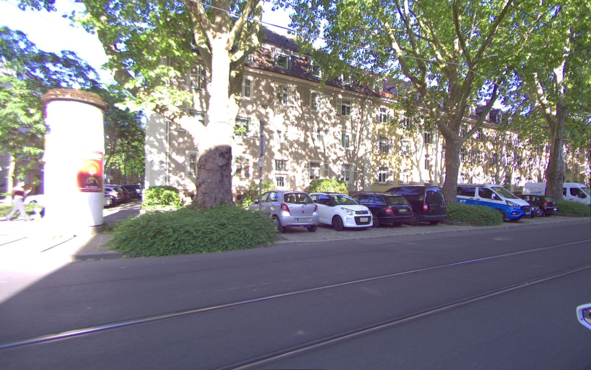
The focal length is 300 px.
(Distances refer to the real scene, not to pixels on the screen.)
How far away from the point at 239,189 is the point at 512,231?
55.3 feet

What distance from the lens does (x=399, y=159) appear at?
3192 cm

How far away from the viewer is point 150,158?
64.4 ft

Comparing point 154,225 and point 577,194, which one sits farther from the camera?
point 577,194

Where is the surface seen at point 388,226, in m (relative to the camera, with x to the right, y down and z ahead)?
(3.81, 1.58, 12.66)

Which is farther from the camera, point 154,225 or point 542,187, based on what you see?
point 542,187

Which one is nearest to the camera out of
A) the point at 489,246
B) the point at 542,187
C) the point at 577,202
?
the point at 489,246

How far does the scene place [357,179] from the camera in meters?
28.7

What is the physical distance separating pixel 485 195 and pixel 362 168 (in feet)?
41.8

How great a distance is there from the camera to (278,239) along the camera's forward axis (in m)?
8.93

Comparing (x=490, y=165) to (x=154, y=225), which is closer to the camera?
(x=154, y=225)

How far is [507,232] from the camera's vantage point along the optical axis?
455 inches

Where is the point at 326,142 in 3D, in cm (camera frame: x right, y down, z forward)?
(250, -375, 2677)

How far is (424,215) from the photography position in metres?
13.6

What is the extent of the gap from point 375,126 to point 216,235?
2532cm

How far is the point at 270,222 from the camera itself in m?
9.08

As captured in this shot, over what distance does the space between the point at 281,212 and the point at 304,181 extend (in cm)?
1534

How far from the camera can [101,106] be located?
9.68 m

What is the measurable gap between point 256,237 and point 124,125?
88.8ft

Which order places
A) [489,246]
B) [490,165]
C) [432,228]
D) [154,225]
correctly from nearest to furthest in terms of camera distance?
1. [154,225]
2. [489,246]
3. [432,228]
4. [490,165]

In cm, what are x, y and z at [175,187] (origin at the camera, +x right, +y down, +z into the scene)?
(-825, 1, 2042)

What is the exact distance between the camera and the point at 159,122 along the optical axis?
19.9 m

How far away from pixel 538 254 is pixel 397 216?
543 centimetres
